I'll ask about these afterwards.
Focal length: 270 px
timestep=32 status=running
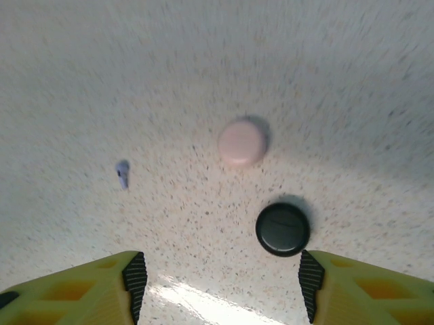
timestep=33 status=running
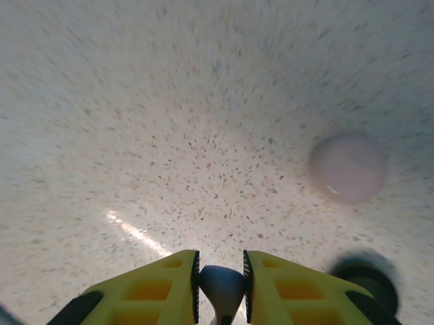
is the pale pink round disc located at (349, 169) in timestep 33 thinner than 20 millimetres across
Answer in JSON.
{"estimate": false}
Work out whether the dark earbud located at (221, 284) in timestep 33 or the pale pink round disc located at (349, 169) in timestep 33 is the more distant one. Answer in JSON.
{"estimate": "pale pink round disc"}
